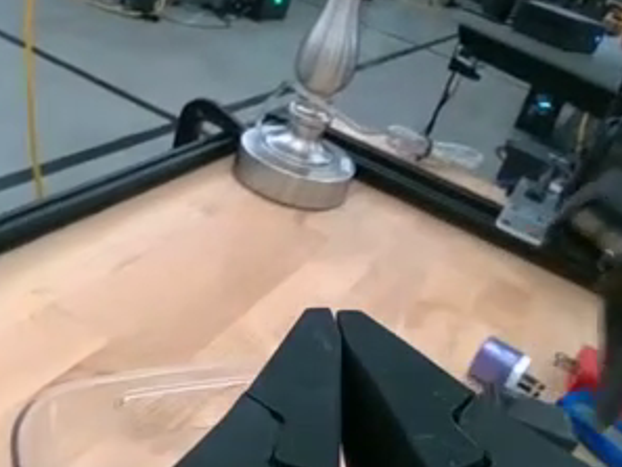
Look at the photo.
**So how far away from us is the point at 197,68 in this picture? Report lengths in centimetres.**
359.2 centimetres.

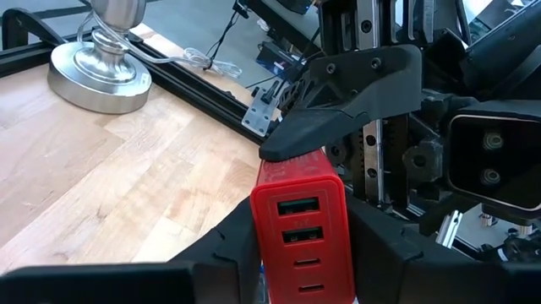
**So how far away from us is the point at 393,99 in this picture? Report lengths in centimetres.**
12.3 centimetres.

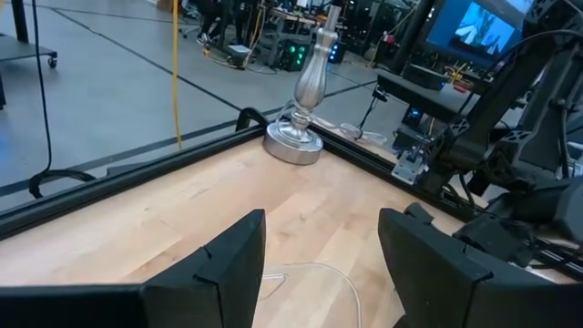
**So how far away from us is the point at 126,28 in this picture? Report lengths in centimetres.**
403.2 centimetres.

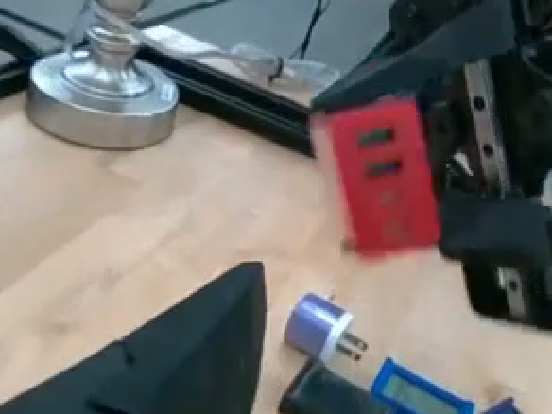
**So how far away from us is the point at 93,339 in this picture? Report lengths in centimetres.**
37.1 centimetres.

